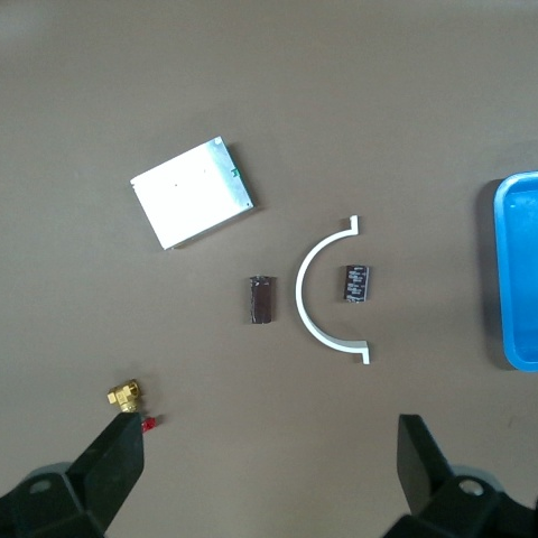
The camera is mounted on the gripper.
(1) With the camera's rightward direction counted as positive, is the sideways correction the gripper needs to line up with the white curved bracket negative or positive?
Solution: positive
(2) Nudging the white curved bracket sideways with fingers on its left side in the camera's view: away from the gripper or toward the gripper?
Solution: away from the gripper
